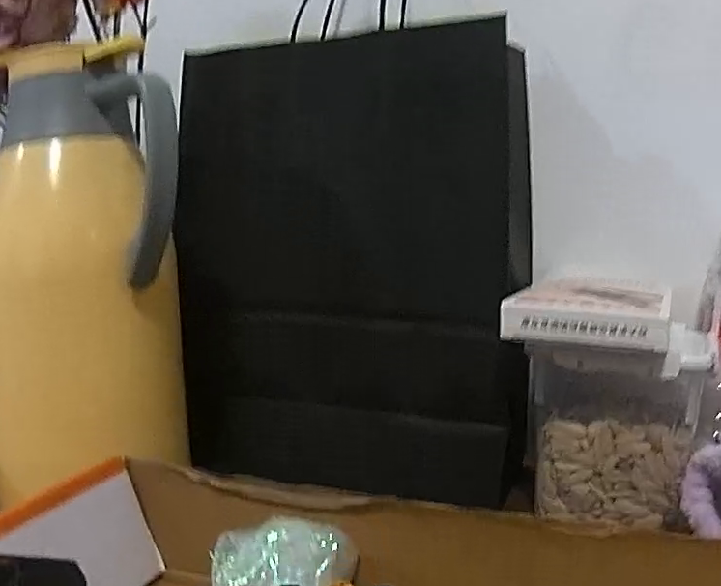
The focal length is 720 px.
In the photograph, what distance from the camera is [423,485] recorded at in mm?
479

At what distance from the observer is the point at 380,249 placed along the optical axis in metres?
0.487

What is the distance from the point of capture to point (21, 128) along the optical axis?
1.362ft

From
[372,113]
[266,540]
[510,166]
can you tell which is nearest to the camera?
[266,540]

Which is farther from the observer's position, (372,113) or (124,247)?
(372,113)

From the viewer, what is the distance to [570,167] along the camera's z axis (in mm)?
544

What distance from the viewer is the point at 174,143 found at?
1.294 feet

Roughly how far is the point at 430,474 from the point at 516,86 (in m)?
0.269

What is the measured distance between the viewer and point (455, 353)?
46.7cm

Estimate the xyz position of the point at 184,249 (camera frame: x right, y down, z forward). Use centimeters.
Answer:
(-13.7, -3.7, 55.2)

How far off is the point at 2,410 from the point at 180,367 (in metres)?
0.122

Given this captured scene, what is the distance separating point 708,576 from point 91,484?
0.990 feet

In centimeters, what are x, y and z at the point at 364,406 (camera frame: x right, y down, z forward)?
(0.3, 7.9, 49.6)

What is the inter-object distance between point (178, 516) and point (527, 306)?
22.8cm

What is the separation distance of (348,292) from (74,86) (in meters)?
0.231

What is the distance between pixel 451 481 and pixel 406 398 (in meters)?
0.064

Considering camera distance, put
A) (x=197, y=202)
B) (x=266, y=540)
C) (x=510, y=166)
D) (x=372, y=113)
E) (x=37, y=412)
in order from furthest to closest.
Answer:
(x=197, y=202), (x=372, y=113), (x=510, y=166), (x=37, y=412), (x=266, y=540)

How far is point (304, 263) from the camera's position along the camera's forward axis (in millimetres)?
513

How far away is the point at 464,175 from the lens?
454mm

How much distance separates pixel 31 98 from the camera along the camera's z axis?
0.413 metres

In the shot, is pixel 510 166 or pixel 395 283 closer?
pixel 510 166

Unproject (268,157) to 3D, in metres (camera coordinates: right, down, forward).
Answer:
(-0.066, -0.101, 0.520)

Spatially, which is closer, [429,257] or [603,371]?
[603,371]
